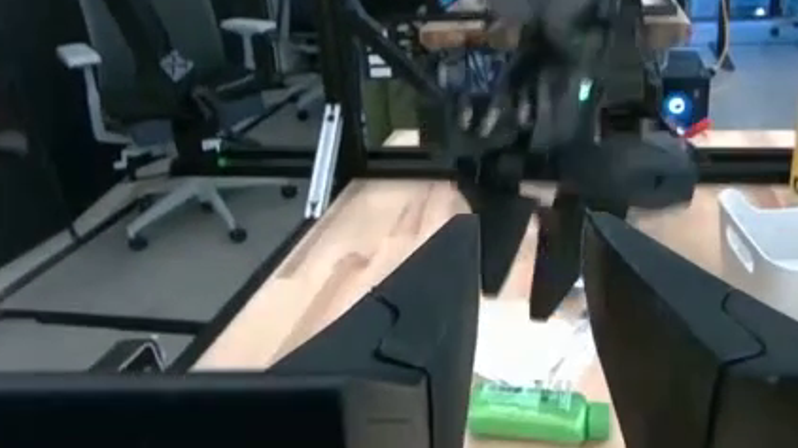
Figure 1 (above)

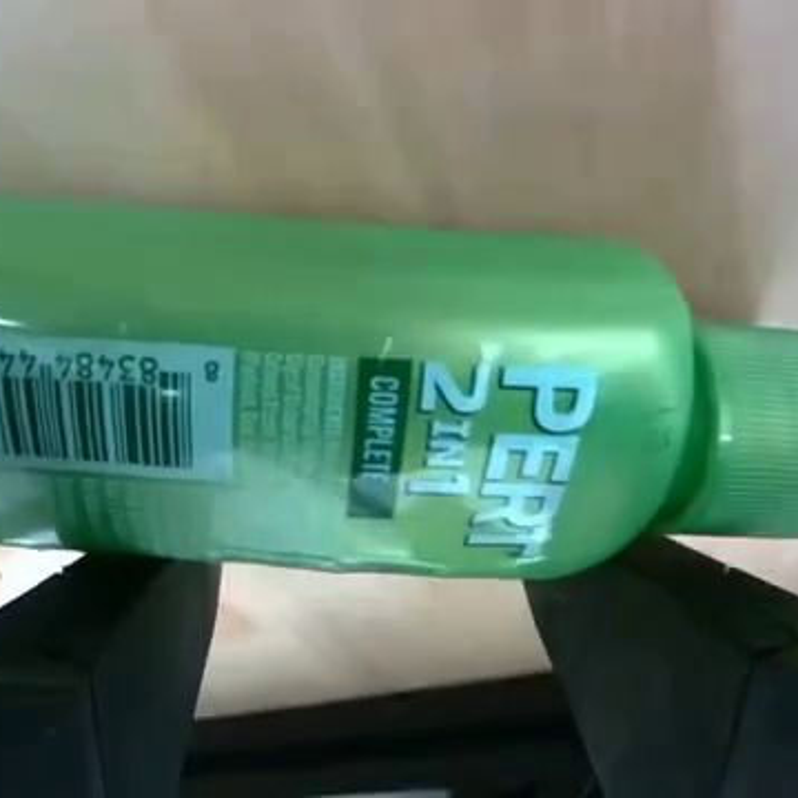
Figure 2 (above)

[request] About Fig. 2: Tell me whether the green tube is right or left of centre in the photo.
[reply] left
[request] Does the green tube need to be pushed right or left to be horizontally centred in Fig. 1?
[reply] left
